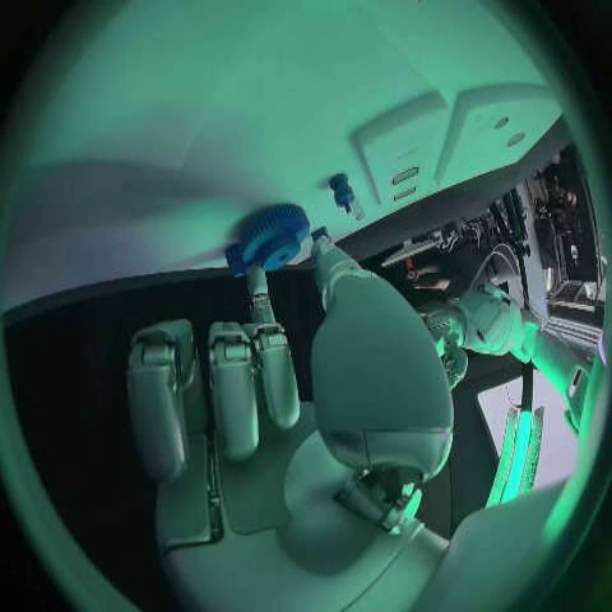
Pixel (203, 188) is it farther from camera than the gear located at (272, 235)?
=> No
